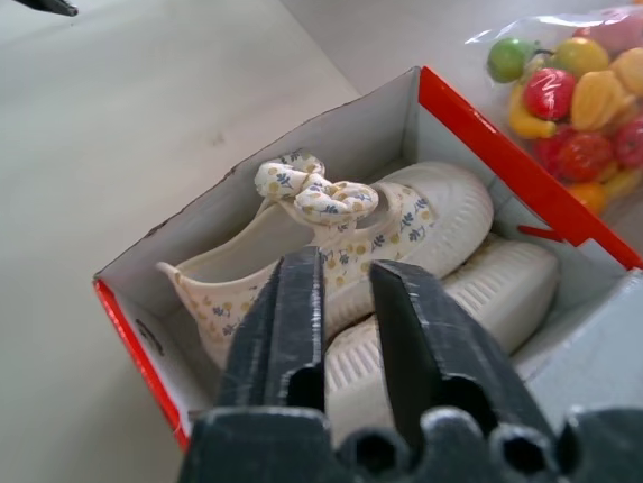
Prompt: is pixel (x=259, y=253) nearer to camera compared to pixel (x=568, y=133)
(yes/no)
Response: Yes.

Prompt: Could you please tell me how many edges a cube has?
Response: A cube has twelve edges.

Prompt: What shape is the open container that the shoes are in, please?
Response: It is a rectangular box.

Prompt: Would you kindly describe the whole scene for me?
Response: An open cardboard box with red edges holds a pair of pale shoes, one of them showing a floral print and a knotted bow. A clear bag of colorful fruit- and vegetable-shaped items lies near the top right. Dark gripper fingers reach in from the bottom of the view, over the box.

Prompt: From where this photo was taken, how far away is pixel (x=472, y=235), in mm? Digits only.
Response: 227

Prompt: Along the camera's optical axis, how much farther is the flowered bow at (x=315, y=191) than pixel (x=533, y=438), in mm? Digits only.
Response: 146

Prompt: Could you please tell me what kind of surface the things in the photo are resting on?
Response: A plain, pale, smooth surface

